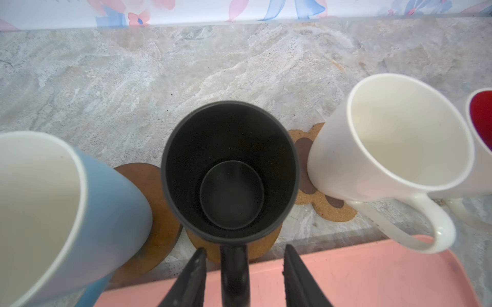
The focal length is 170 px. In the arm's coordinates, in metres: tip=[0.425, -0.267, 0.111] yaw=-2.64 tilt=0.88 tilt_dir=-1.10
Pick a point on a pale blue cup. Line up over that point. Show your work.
Pale blue cup: pixel (53, 212)
Where the gripper would land: (240, 256)
Error right in the picture ≈ -0.140 m
Error up in the picture ≈ 0.028 m
Picture right, in the arm's axes = (cos(yaw), sin(yaw)) = (cos(-2.64), sin(-2.64)) = (-0.877, -0.481)
Picture up, in the arm's axes = (-sin(yaw), cos(yaw)) = (0.481, -0.877)
Move = error right × picture right + error up × picture up = -0.140 × (-0.877, -0.481) + 0.028 × (0.481, -0.877) = (0.136, 0.043) m
New position = tip + move = (0.425, -0.267) + (0.136, 0.043) = (0.561, -0.224) m
Length of the move = √(0.136² + 0.043²) = 0.143 m
Lined up to begin with (within 0.02 m)? 0.143 ≥ 0.02, so no
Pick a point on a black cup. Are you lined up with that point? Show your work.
Black cup: pixel (230, 170)
Where the gripper would land: (240, 256)
Error right in the picture ≈ -0.008 m
Error up in the picture ≈ 0.065 m
Picture right, in the arm's axes = (cos(yaw), sin(yaw)) = (cos(-2.64), sin(-2.64)) = (-0.877, -0.481)
Picture up, in the arm's axes = (-sin(yaw), cos(yaw)) = (0.481, -0.877)
Move = error right × picture right + error up × picture up = -0.008 × (-0.877, -0.481) + 0.065 × (0.481, -0.877) = (0.038, -0.053) m
New position = tip + move = (0.425, -0.267) + (0.038, -0.053) = (0.463, -0.320) m
Length of the move = √(0.038² + (-0.053)²) = 0.065 m
Lined up (within 0.02 m)? 0.065 ≥ 0.02, so no
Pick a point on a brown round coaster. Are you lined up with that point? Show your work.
Brown round coaster: pixel (266, 244)
Where the gripper would land: (240, 256)
Error right in the picture ≈ 0.029 m
Error up in the picture ≈ 0.003 m
Picture right, in the arm's axes = (cos(yaw), sin(yaw)) = (cos(-2.64), sin(-2.64)) = (-0.877, -0.481)
Picture up, in the arm's axes = (-sin(yaw), cos(yaw)) = (0.481, -0.877)
Move = error right × picture right + error up × picture up = 0.029 × (-0.877, -0.481) + 0.003 × (0.481, -0.877) = (-0.024, -0.017) m
New position = tip + move = (0.425, -0.267) + (-0.024, -0.017) = (0.401, -0.284) m
Length of the move = √((-0.024)² + (-0.017)²) = 0.029 m
Lined up (within 0.02 m)? 0.029 ≥ 0.02, so no
